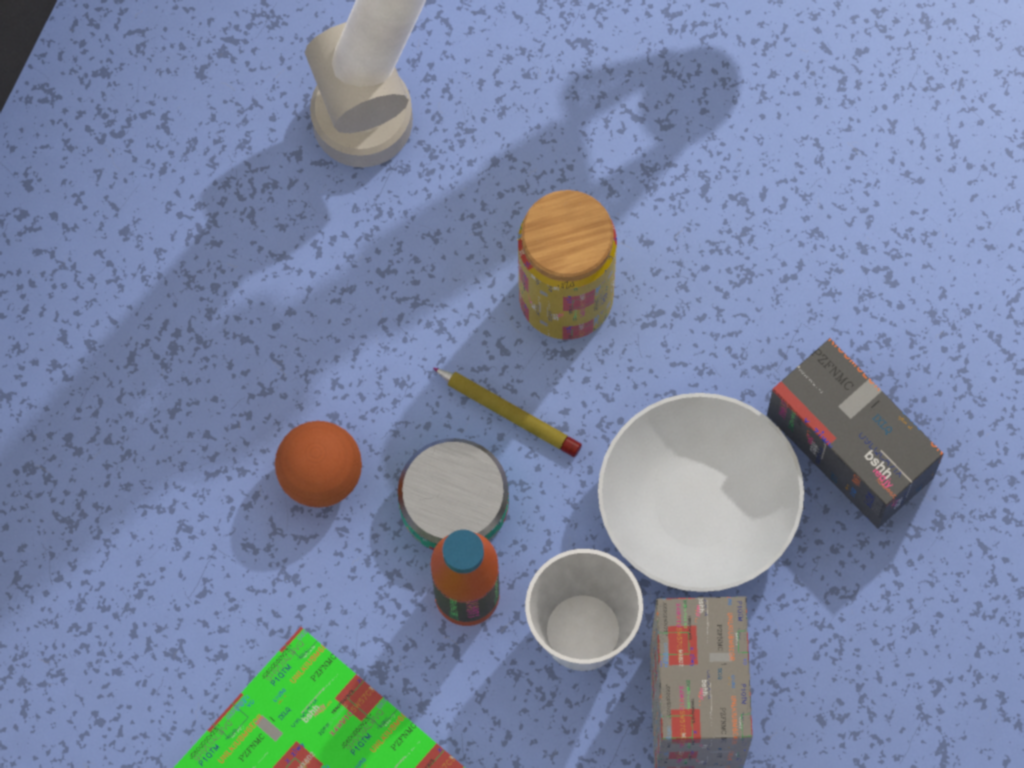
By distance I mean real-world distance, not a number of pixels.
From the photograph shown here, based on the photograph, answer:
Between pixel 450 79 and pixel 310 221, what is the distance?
0.163 m

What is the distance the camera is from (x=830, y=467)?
2.672 m

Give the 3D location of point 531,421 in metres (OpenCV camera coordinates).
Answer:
(0.015, 0.029, 2.703)

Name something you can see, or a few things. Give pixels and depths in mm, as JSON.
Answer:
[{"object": "cup", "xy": [584, 608], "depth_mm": 2668}, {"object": "bottle", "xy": [465, 578], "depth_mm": 2558}]

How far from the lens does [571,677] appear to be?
265.7 centimetres

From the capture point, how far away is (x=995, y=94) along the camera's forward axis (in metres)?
2.791

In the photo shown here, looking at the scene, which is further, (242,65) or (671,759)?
(242,65)

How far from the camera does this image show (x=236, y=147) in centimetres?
278.3

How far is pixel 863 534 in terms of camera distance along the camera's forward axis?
268.7 centimetres

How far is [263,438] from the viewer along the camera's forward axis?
8.903 feet

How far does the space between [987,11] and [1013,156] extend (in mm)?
125

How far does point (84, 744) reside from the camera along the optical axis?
2.646 m

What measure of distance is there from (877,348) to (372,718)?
1.609ft

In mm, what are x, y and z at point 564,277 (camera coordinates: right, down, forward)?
(39, -79, 2591)

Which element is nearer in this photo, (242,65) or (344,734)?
(344,734)

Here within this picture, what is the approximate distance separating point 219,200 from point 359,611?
13.92 inches

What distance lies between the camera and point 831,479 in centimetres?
269.4
